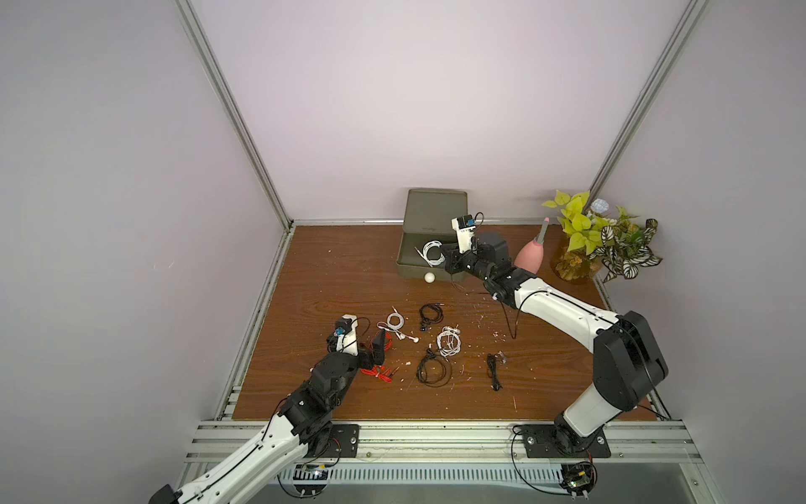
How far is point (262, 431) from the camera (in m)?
0.560
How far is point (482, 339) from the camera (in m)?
0.924
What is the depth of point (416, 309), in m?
0.991
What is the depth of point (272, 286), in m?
1.076
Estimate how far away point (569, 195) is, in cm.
96.4
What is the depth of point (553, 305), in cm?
55.2
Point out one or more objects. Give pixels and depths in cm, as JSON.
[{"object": "potted green plant", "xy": [579, 257], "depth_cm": 96.2}]
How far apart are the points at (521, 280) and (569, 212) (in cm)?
42.1
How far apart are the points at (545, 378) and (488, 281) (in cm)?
38.9
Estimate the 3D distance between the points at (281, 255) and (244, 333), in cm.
31.1
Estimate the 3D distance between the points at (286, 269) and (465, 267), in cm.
68.8
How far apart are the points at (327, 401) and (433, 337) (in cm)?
38.9
